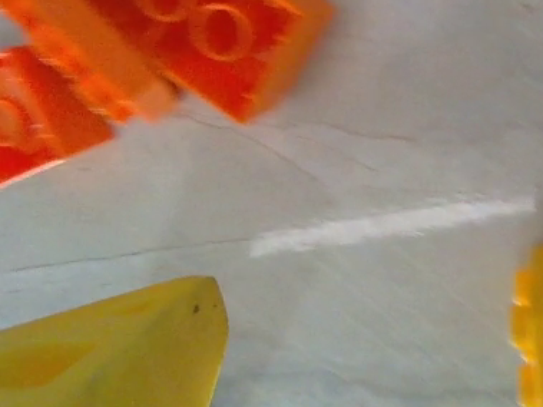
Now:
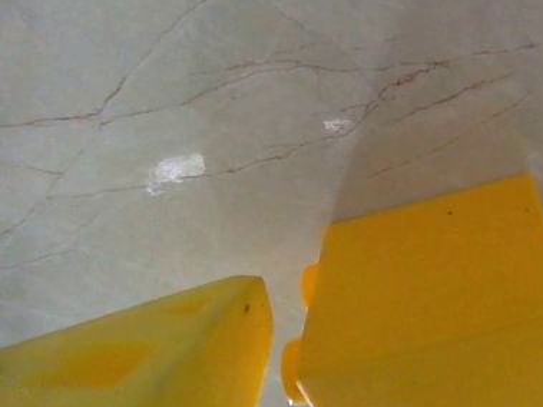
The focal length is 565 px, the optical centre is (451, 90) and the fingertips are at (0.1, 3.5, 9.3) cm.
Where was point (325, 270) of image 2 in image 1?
[541, 271]
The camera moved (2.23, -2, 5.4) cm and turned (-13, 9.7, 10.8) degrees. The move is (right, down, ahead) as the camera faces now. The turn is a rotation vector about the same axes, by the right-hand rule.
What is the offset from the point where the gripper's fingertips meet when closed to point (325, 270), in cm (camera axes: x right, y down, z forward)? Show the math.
In image 1: (541, 271)
Lens distortion: small
Without the rotation = (541, 271) rotated by (13, -9.7, -10.8) degrees = (462, 126)
Disparity in y = 126 − 270 = -144 px
Pixels from centre = 126 − 90 = 36 px
Depth = (focal length × move down − pixels from centre × move ahead) / disparity = (565 × (-2) − 36 × 5.4) / (-144) = (-1130 − 194.4) / (-144) = -1324.4 / (-144) = 9.2 cm
Right of the camera = (x − centre x) × depth / focal length = (325 − 451) × 9.2 / 565 = -2.1 cm
Down from the camera = (y − centre y) × depth / focal length = (270 − 90) × 9.2 / 565 = 2.9 cm
Offset = (right, down, depth) − fingertips = (-2.1, 2.9, 9.2) − (0.1, 3.5, 9.3) = (-2.2, -0.6, -0.1) cm
If I closed now, would that point be between the fingertips? maybe
